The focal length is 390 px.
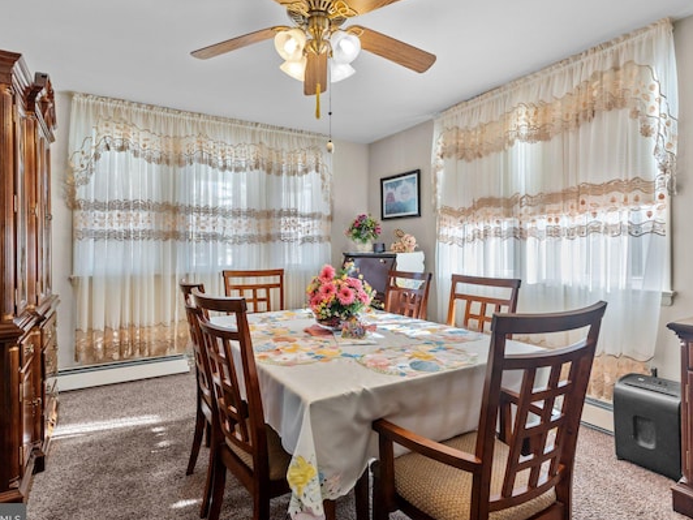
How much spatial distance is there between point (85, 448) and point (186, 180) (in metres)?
2.47

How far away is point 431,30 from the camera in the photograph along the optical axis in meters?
2.41

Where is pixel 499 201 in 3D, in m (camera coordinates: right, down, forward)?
(1.31, -0.50, 3.32)

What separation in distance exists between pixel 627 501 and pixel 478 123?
2877 mm

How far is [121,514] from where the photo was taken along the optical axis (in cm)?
184

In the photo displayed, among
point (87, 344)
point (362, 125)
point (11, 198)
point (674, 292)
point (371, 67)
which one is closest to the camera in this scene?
point (11, 198)

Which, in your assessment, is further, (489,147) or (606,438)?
(489,147)

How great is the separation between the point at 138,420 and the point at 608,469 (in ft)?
9.83

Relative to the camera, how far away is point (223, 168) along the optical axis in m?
4.13

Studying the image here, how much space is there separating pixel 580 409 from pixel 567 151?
7.38ft

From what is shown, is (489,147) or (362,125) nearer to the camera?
(489,147)

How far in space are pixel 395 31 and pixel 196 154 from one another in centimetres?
242

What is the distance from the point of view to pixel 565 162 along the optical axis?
2.82m

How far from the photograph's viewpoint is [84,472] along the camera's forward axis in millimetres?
2186

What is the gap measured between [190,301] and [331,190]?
323cm

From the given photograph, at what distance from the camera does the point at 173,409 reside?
9.90 ft

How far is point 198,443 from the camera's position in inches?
83.1

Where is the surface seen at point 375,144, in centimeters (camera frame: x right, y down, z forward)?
(38, -149, 503)

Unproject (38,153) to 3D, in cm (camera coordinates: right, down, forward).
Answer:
(-179, -62, 231)

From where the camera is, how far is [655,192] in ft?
7.77

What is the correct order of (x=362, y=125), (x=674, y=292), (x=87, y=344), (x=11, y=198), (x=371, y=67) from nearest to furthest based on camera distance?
(x=11, y=198) → (x=674, y=292) → (x=371, y=67) → (x=87, y=344) → (x=362, y=125)

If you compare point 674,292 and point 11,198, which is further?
point 674,292

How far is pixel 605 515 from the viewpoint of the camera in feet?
5.84
